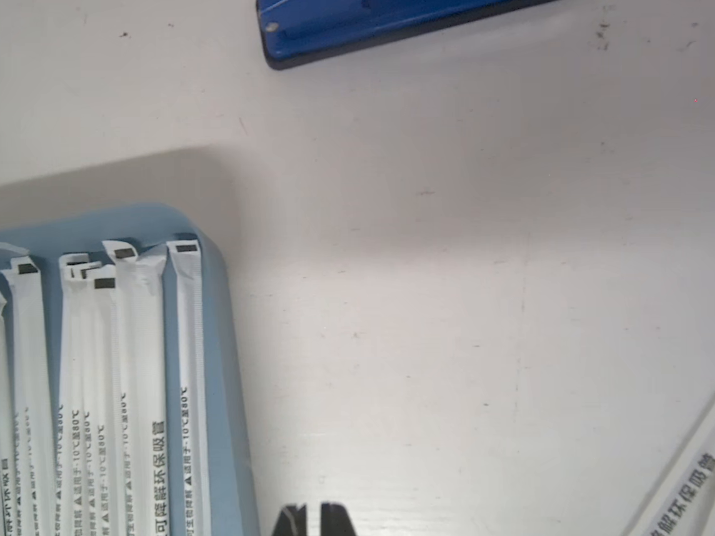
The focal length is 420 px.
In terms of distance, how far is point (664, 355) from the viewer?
0.668ft

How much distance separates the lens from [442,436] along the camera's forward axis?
0.660 ft

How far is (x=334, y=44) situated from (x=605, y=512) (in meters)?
0.23

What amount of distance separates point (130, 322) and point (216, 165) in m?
0.09

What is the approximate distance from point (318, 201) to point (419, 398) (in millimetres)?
100

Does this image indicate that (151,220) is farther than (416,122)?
No

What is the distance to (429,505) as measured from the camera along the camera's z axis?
7.86 inches

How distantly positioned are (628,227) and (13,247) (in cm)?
28.7

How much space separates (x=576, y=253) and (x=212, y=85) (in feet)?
0.62

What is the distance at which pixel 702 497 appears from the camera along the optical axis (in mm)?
201

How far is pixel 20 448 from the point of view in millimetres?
193

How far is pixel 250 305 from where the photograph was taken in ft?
0.67

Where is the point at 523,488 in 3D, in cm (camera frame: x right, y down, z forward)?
(7.4, 9.4, 20.0)

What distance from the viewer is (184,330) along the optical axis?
0.645 feet

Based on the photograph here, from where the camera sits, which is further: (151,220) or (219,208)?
(219,208)

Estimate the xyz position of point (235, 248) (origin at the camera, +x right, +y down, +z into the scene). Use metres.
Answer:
(-0.062, -0.009, 0.205)

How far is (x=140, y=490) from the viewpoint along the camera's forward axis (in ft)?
0.64

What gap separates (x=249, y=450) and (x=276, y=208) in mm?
113

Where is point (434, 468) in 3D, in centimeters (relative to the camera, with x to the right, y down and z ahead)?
(3.5, 8.8, 20.0)

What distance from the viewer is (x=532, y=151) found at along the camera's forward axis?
208 mm
